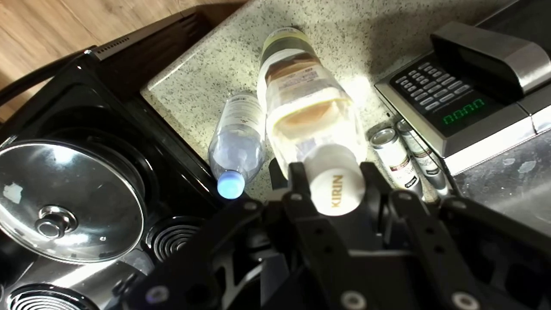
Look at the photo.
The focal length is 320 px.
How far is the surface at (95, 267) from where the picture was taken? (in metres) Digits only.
0.779
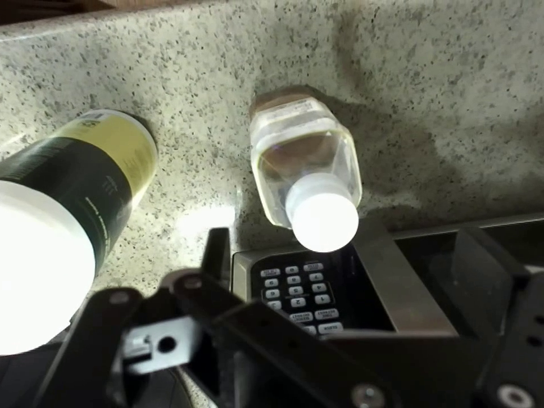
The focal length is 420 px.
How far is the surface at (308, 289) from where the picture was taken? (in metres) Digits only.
0.337
